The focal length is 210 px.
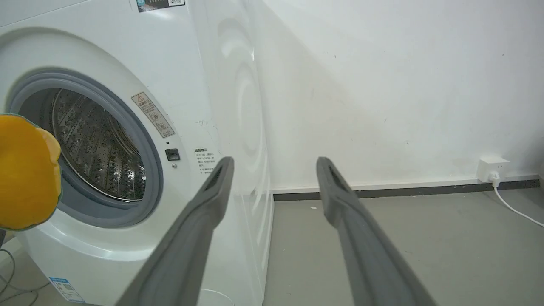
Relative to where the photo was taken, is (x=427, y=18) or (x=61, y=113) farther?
(x=427, y=18)

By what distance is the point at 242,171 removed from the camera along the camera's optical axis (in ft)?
1.462

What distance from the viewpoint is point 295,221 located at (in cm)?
85.6

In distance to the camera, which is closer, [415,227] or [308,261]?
[308,261]

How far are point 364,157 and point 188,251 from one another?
2.926 ft

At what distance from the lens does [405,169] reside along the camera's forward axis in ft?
2.824

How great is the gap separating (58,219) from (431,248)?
1058mm

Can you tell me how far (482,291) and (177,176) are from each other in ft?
2.674

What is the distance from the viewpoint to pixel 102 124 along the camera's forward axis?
514 millimetres

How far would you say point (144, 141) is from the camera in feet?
1.190

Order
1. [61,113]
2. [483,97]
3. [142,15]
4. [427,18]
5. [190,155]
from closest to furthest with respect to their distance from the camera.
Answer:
[142,15] < [190,155] < [61,113] < [427,18] < [483,97]

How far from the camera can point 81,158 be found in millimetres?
541

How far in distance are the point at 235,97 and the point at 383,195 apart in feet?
2.609

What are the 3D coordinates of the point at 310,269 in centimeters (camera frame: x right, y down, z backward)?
(12.6, 37.3, -65.2)

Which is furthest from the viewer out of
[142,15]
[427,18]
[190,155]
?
[427,18]

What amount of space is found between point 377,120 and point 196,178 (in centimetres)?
71.1

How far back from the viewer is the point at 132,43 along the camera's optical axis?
284 mm

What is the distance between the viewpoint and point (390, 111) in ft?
2.559

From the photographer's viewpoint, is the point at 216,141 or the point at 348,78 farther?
the point at 348,78

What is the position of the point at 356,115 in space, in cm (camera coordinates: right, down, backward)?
(32.8, -13.6, -79.6)

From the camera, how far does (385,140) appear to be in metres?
0.821

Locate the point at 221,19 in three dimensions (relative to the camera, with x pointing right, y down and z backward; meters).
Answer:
(-0.089, -0.236, -0.371)

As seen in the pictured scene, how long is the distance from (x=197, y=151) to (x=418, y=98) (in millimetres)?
805
